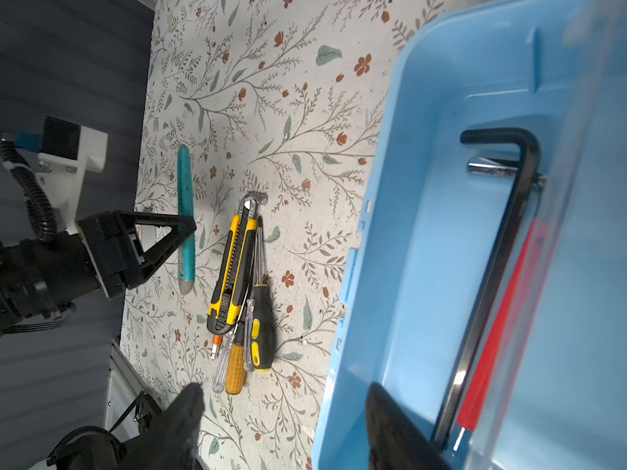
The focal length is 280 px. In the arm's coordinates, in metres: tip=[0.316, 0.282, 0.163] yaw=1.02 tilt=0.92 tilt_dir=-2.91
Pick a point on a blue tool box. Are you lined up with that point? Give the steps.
Blue tool box: at (576, 71)
Where the gripper would land if it went straight down: (418, 334)
Offset right in the picture ~ 0.093 m
Offset up in the picture ~ 0.139 m
Picture right, in the arm's axes = (cos(yaw), sin(yaw)) = (cos(1.02), sin(1.02)) = (0.523, 0.852)
Picture up, in the arm's axes = (-sin(yaw), cos(yaw)) = (-0.852, 0.523)
Move = offset right * picture right + offset up * picture up = 0.093 * (0.523, 0.852) + 0.139 * (-0.852, 0.523) = (-0.070, 0.152) m
Goal = tip + move = (0.316, 0.282) + (-0.070, 0.152) = (0.246, 0.434) m
Length of the move = sqrt((-0.070)**2 + 0.152**2) = 0.167 m
Lined up (within 0.02 m)? 0.167 >= 0.02, so no
